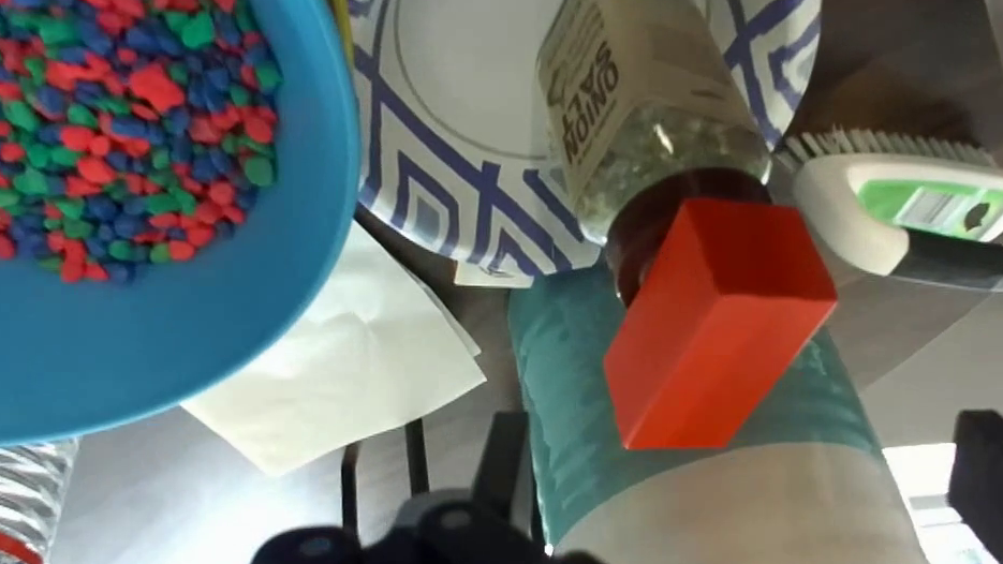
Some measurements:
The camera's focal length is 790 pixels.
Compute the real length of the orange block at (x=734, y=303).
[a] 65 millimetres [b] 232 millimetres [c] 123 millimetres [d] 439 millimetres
a
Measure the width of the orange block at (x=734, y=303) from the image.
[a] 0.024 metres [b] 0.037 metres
b
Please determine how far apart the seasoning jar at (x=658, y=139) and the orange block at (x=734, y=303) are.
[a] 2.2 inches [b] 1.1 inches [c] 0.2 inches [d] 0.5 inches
a
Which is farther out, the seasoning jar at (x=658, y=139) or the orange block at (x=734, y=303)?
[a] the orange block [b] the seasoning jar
b
